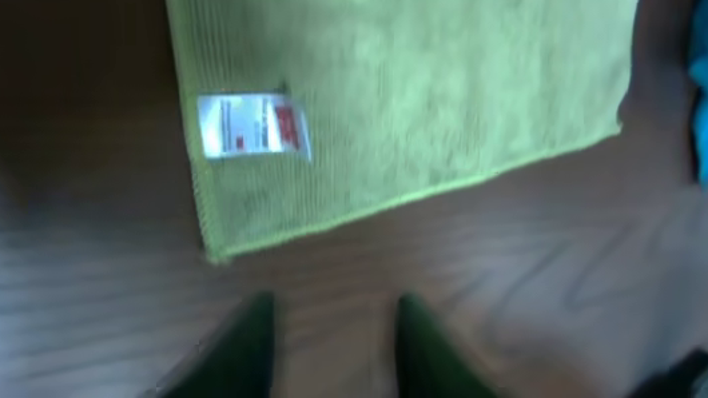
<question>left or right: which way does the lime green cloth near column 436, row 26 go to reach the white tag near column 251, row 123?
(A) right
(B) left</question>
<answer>B</answer>
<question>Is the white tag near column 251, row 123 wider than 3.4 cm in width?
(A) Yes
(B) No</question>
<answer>B</answer>
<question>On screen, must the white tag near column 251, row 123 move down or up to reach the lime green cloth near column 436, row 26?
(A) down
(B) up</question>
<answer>B</answer>
